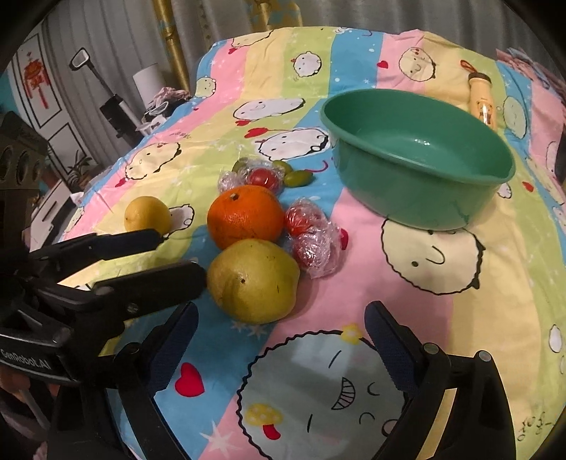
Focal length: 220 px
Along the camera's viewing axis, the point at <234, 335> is 14.1 centimeters out.
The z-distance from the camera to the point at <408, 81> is 32.9 centimeters.
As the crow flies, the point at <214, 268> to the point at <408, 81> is 54.1 centimeters.
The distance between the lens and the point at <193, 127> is 43.8 centimeters.
